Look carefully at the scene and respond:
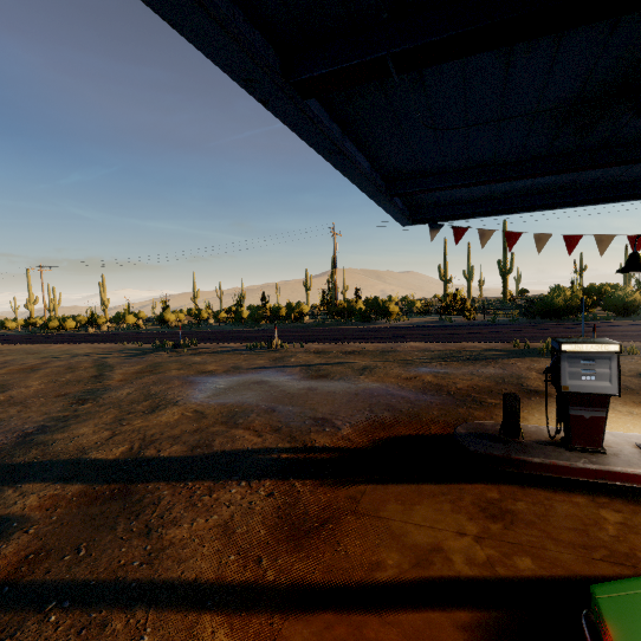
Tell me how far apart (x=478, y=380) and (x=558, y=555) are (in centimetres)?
694

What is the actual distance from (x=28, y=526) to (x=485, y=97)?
671cm

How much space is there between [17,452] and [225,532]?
5.03 meters

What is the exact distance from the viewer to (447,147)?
4826 millimetres

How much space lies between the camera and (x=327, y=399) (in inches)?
360

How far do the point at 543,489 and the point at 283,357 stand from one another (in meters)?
11.4

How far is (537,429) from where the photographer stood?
20.3 feet

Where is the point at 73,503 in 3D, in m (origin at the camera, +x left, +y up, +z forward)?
(3.18, -2.36, 4.78)

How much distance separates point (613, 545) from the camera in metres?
3.66

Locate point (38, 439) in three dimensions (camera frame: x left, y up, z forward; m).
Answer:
(5.48, -2.32, 7.21)

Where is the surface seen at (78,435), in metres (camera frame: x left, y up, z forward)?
(4.74, -2.27, 7.28)

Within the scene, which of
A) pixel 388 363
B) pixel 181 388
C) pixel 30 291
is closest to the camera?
pixel 181 388

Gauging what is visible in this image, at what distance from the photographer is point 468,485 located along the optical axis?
16.0ft

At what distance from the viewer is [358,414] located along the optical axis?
7935 mm

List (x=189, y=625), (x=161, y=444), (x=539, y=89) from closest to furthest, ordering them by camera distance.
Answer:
(x=189, y=625) → (x=539, y=89) → (x=161, y=444)

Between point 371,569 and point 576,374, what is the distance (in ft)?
12.5

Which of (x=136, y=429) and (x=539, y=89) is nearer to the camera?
(x=539, y=89)

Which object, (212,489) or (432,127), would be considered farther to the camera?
(212,489)

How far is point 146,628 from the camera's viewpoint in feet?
9.39

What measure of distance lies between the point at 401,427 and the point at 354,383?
348 cm

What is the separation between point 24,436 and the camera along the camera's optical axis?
7443 millimetres

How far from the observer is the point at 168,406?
9.19 meters

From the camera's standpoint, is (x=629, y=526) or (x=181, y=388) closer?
(x=629, y=526)
